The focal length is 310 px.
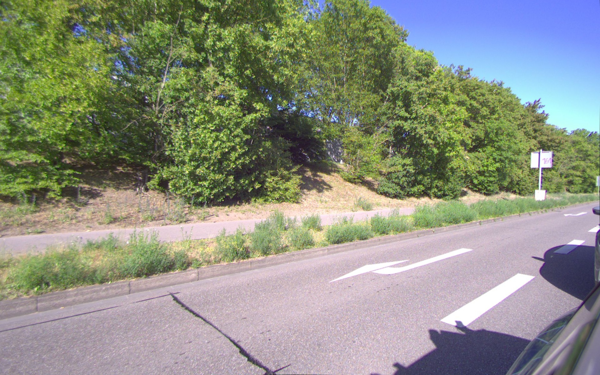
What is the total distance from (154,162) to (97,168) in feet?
6.52

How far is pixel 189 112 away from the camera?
1062 cm

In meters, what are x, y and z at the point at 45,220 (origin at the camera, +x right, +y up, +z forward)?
(-6.07, -0.85, 7.50)

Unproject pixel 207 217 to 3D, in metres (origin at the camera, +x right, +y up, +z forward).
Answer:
(-2.77, -1.02, 9.75)

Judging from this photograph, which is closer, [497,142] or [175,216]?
[175,216]

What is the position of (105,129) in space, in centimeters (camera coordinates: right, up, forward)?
(-624, 171, 1014)

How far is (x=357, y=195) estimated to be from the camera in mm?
16565

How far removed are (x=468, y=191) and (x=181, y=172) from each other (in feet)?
81.3

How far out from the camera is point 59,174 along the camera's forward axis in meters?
8.54

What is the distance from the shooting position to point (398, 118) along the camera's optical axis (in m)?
17.5

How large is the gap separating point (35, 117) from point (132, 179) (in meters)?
3.08

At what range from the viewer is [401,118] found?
55.8 feet

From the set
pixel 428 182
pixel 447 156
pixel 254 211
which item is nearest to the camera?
pixel 254 211

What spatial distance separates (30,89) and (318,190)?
1143 cm

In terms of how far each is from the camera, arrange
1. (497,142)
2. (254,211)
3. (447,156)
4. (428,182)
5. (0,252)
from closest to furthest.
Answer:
(0,252) < (254,211) < (428,182) < (447,156) < (497,142)

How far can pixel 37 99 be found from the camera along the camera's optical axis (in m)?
7.68

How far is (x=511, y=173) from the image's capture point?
103 feet

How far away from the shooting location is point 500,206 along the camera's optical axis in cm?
1504

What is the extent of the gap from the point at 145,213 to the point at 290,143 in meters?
9.06

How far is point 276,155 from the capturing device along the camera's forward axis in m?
12.8

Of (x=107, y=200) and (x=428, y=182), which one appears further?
(x=428, y=182)

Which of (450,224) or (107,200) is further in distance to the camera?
(450,224)

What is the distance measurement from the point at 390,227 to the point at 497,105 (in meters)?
26.1
